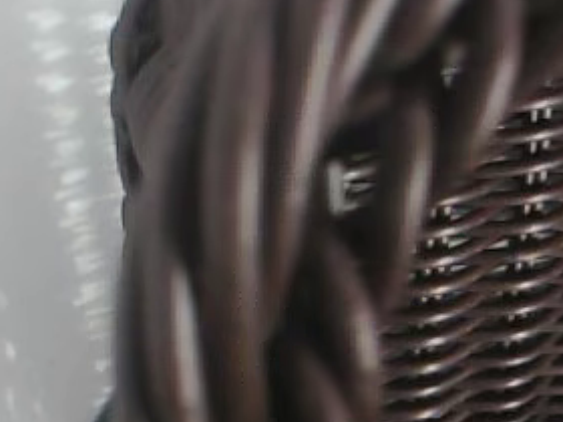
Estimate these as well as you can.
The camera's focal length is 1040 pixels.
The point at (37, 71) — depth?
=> Somewhere near 0.194 metres.
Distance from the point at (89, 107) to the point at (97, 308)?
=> Roughly 0.042 metres.
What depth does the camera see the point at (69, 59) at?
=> I'd say 0.196 metres.
